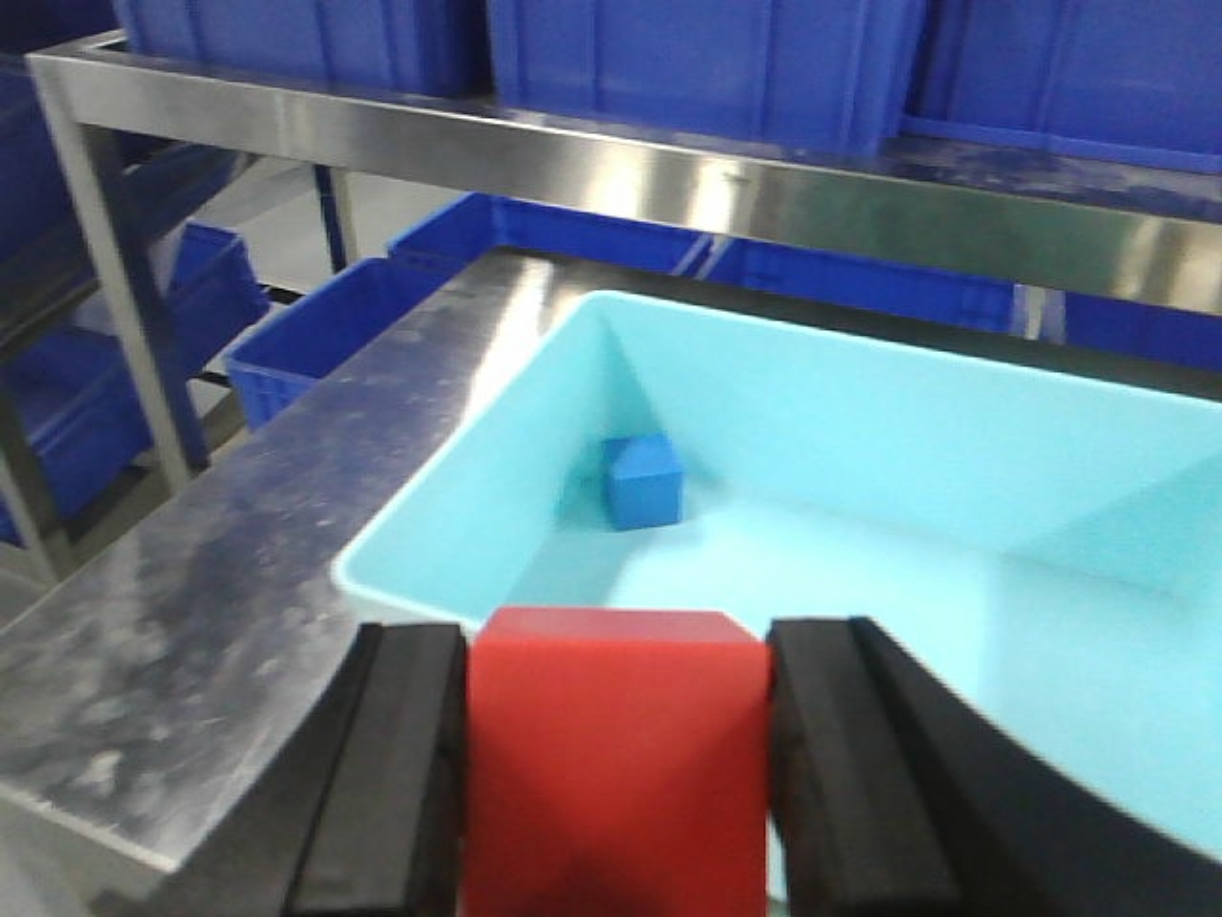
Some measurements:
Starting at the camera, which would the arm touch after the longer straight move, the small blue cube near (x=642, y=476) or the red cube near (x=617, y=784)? the small blue cube
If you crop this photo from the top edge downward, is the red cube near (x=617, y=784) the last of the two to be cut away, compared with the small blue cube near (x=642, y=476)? yes
